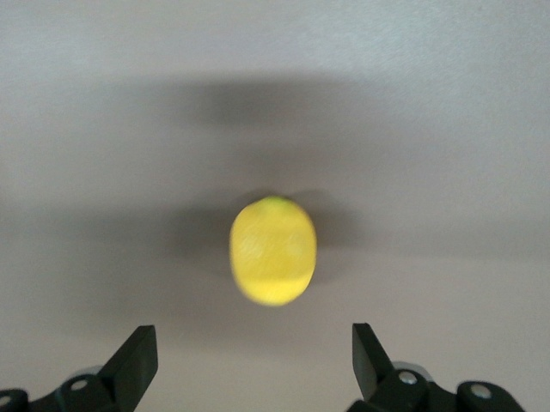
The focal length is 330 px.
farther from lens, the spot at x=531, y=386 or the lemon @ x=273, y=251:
the spot at x=531, y=386
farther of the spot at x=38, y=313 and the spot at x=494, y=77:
the spot at x=38, y=313
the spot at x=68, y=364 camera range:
36.1 centimeters
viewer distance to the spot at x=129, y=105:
24.6 centimeters
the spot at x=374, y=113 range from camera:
22.8 centimeters
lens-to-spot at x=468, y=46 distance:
20.7 centimeters
